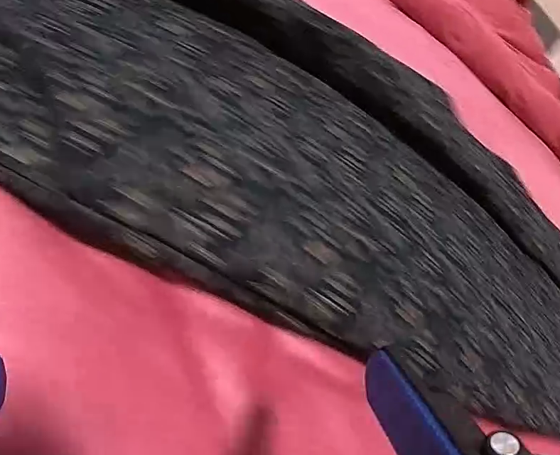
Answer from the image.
### In this image, is the spot at pixel (x=513, y=244) over 80 centimetres away from the camera? Reply YES or NO.
NO

### checking depth order, the spot at pixel (x=54, y=155) or the spot at pixel (x=499, y=317) nearer the camera?
the spot at pixel (x=54, y=155)

### Tell me which of the spot at pixel (x=8, y=15) and the spot at pixel (x=152, y=280) is more distant from the lens.
the spot at pixel (x=8, y=15)

### From the camera, how far is the spot at pixel (x=222, y=177)? Say it as you would aloud.
seventeen centimetres

### Checking: how far is the spot at pixel (x=101, y=27) from my camera right now? Say it as you would aloud.
eighteen centimetres

